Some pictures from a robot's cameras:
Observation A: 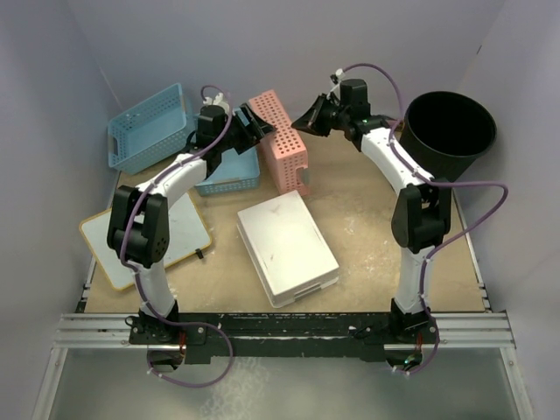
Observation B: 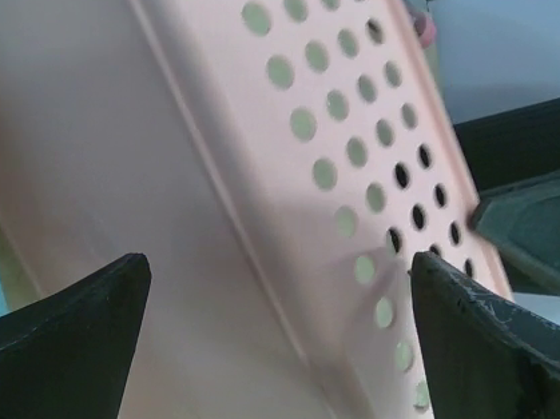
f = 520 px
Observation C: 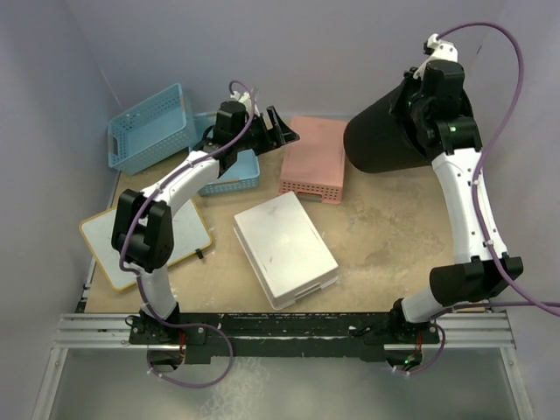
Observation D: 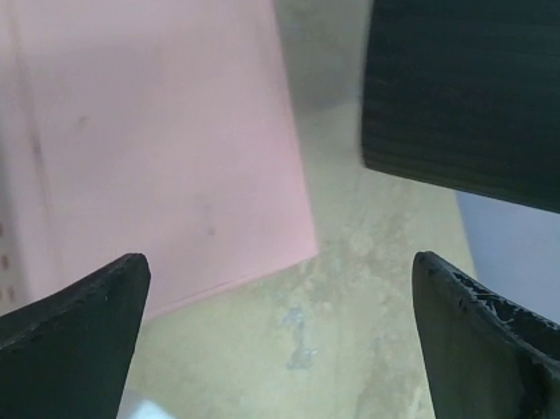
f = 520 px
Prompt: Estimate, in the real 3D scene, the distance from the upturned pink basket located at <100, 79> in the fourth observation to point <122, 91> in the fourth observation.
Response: 1.2 cm

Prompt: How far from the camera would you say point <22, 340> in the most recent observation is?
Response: 8.7 cm

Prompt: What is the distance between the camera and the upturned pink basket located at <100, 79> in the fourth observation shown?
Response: 25.5 cm

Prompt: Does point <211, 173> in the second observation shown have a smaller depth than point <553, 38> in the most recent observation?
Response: yes

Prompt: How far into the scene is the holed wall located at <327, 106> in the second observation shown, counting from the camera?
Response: 14.0 cm

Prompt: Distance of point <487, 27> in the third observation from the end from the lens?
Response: 71.2 cm

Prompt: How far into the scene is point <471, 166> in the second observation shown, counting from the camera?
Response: 51.9 cm

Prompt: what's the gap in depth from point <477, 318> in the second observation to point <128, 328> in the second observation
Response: 3.9 cm

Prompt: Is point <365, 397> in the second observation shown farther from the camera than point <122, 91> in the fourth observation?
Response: no

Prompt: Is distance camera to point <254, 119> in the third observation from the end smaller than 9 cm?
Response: no

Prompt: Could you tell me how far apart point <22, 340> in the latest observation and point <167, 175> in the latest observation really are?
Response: 19.6 cm

